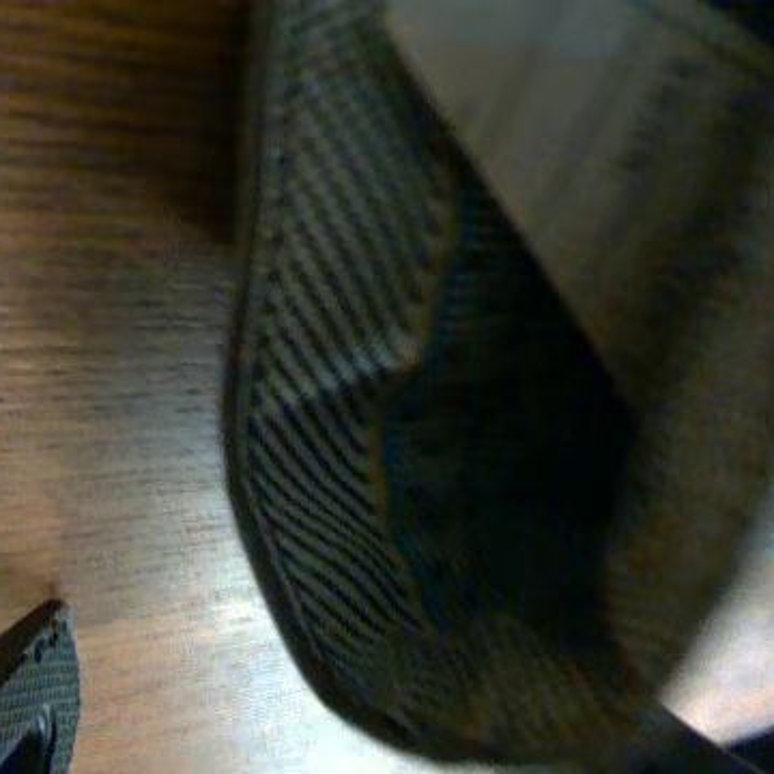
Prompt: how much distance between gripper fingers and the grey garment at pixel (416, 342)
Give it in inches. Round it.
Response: 2

